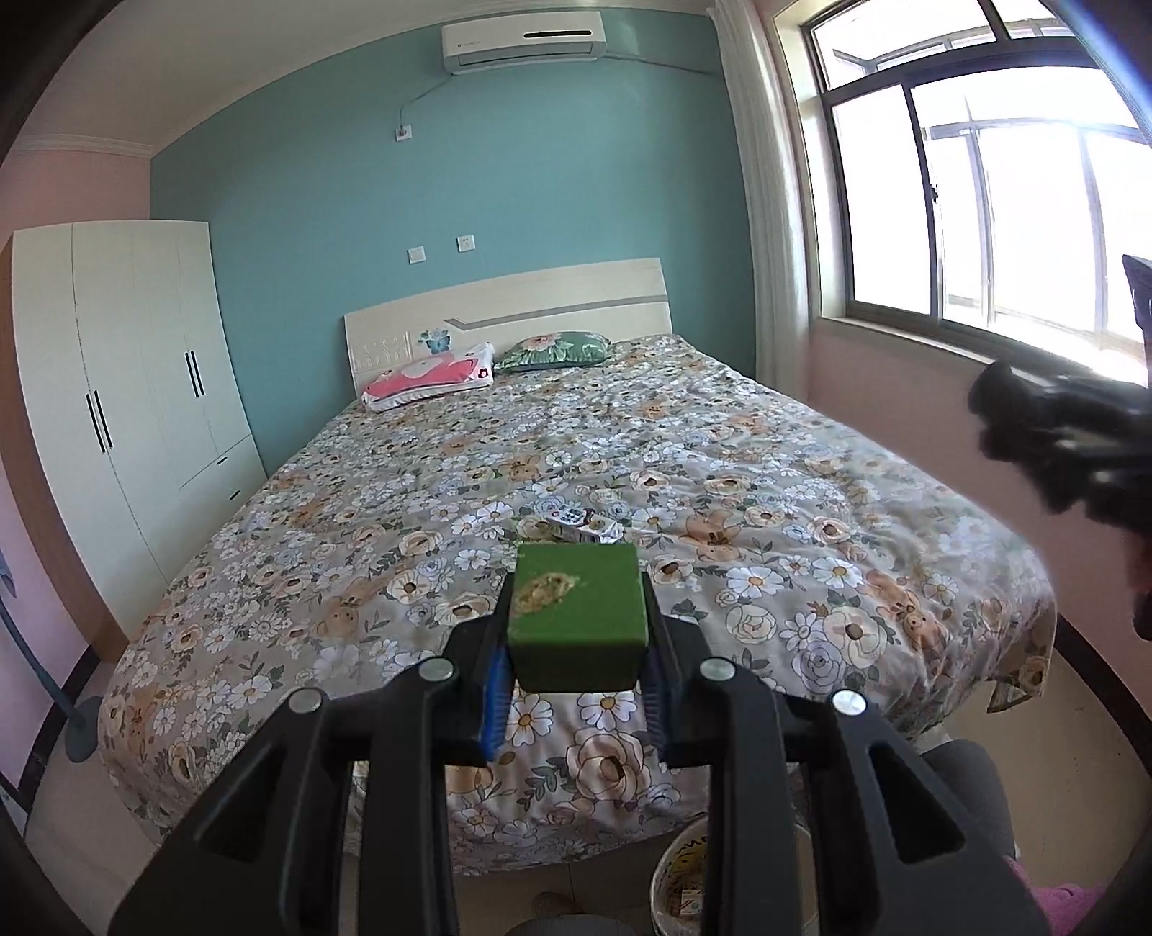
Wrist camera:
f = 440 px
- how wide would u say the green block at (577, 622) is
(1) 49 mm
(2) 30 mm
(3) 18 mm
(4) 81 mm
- 2
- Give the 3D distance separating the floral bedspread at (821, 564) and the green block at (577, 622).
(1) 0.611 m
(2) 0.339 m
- 1
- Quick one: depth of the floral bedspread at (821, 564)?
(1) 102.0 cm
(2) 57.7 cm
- 2
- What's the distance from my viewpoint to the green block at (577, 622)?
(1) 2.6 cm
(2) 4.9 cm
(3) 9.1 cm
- 3
